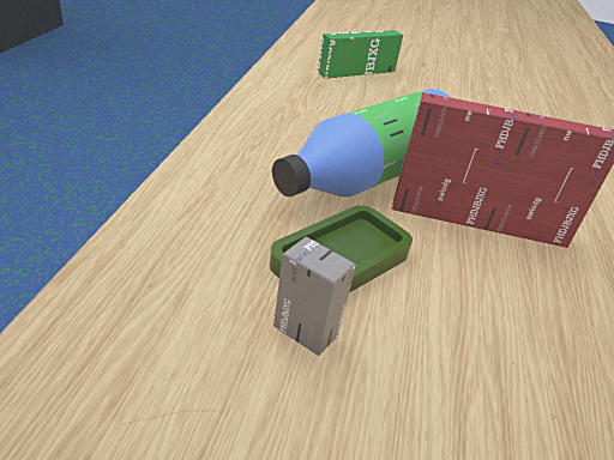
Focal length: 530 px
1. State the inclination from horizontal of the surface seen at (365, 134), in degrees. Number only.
31
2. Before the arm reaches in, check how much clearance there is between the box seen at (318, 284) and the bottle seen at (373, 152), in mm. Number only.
90
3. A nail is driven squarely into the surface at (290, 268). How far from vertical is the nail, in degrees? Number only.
90
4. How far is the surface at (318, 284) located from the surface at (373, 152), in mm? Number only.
163
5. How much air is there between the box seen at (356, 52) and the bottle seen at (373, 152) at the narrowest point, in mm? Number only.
158
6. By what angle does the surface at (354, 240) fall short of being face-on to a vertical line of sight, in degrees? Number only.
0
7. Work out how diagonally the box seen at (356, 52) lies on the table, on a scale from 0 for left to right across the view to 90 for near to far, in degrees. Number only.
29
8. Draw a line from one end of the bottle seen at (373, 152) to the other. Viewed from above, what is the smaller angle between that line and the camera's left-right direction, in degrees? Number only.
42
